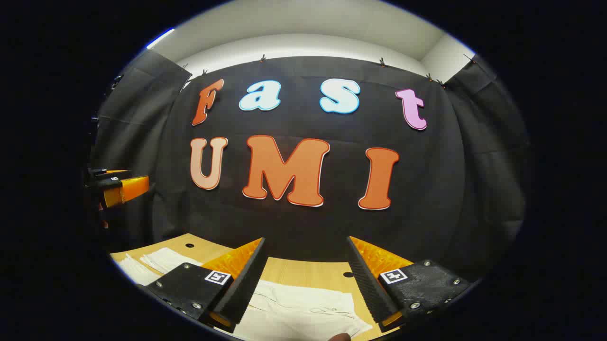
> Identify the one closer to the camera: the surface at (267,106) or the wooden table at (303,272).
The wooden table at (303,272).
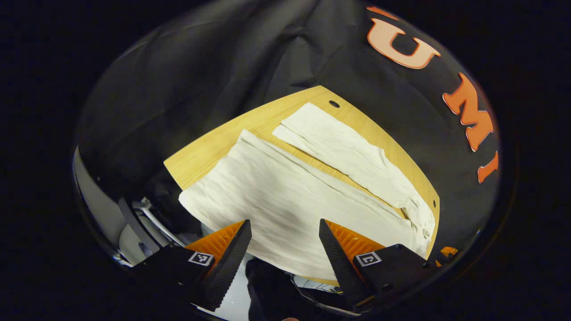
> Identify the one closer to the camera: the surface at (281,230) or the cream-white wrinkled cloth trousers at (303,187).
The surface at (281,230).
